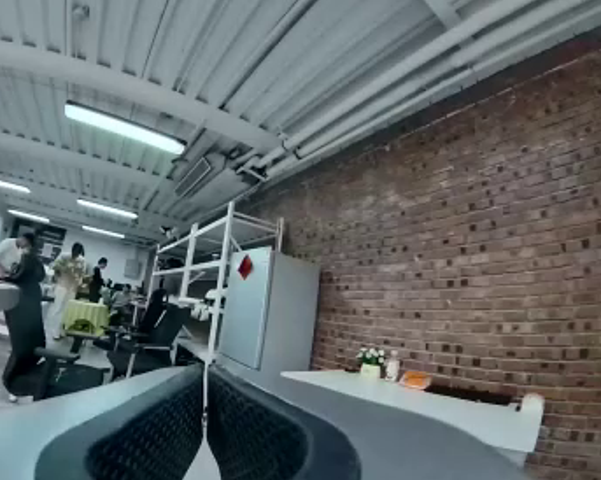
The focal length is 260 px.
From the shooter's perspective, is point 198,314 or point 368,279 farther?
point 198,314

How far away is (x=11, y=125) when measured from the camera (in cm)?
192.4

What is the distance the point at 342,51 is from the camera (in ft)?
5.79

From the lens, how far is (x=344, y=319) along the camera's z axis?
6.463ft

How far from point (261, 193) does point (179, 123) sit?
4.201 feet

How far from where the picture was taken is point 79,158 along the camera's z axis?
108.90 inches

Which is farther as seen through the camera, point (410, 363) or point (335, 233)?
point (335, 233)

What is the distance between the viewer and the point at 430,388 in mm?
1384

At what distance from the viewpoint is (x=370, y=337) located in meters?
1.78

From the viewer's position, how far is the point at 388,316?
1.73 metres

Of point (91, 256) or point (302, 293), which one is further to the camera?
point (91, 256)

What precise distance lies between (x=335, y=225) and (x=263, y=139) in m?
1.16

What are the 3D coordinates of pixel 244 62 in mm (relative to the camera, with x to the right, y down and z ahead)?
(-349, -1377, 1803)

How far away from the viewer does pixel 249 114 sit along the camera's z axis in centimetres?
241.4

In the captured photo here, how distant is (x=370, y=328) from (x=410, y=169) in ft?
3.58

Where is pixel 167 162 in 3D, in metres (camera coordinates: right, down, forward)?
(-1.741, -1.086, 3.173)

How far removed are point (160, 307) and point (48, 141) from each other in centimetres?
289.7

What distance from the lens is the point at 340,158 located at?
2364 mm

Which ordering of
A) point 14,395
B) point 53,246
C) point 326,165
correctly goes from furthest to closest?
point 53,246 → point 326,165 → point 14,395

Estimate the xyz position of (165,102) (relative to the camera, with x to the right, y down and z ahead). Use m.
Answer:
(-1.095, -1.226, 1.932)

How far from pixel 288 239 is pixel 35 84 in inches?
121.70

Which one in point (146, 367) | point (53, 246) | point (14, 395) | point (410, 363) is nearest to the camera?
point (14, 395)

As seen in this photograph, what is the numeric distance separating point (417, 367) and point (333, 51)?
211.4 cm
